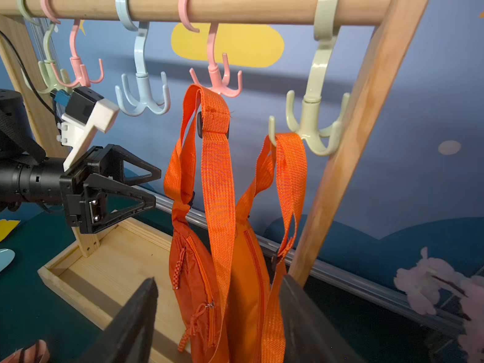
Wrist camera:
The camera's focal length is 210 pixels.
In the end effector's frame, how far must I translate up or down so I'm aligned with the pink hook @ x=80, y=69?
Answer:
3.2 inches up.
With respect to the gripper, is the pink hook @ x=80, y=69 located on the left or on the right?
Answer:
Left.
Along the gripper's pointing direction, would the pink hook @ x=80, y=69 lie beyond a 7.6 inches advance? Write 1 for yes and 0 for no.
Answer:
1
